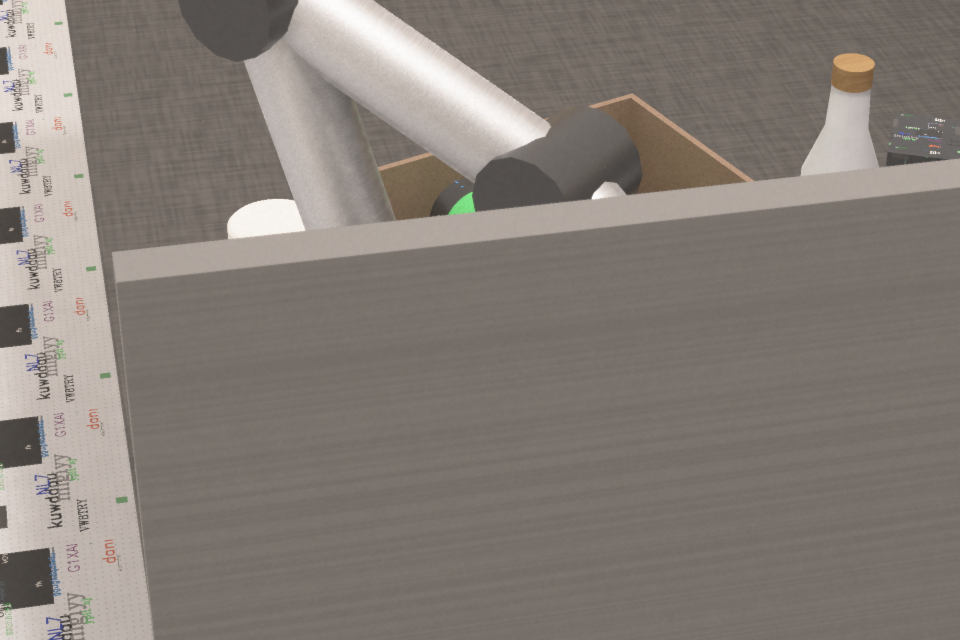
Q: Compare the depth of the spot at pixel (x=407, y=207) and the spot at pixel (x=328, y=523). Which is farther?
A: The spot at pixel (x=407, y=207).
Q: Of the spot at pixel (x=174, y=524) and the spot at pixel (x=39, y=510), which one is farther from the camera?
A: The spot at pixel (x=39, y=510).
Q: please estimate depth for the spot at pixel (x=904, y=393)
A: 83.9 centimetres.
Q: Work out how far the spot at pixel (x=612, y=437) is from the camera's viewpoint.
A: 81.9 centimetres.
Q: Determine the distance from the spot at pixel (x=407, y=207) to the spot at pixel (x=612, y=437).
A: 88.1 centimetres.
Q: how far away is the spot at pixel (x=809, y=170) from the camera in this shot
A: 160.4 centimetres.
Q: Distance of the spot at pixel (x=39, y=510) relative to the spot at pixel (x=809, y=170)?
A: 156.7 centimetres.
